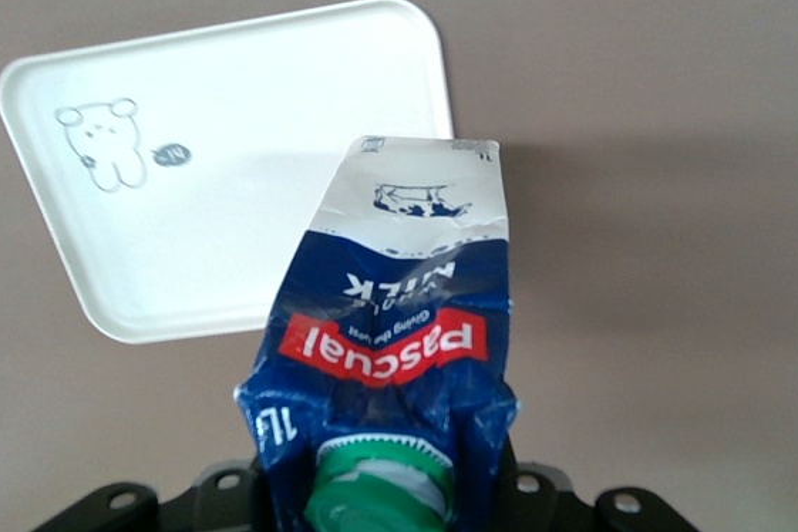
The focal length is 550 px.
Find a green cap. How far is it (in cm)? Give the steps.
Location: (364, 517)
Endpoints: (306, 509), (433, 509)
Size in pixels = 433 - 306 = 127 px
Physical size ~ 2.5 cm
Distance from the camera = focal length * physical size / size in pixels = 550 * 2.5 / 127 = 10.8 cm
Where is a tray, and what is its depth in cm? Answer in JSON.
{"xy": [181, 154], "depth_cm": 39.7}
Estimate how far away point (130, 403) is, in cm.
47.5
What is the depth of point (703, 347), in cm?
43.8
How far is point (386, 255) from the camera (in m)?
0.159
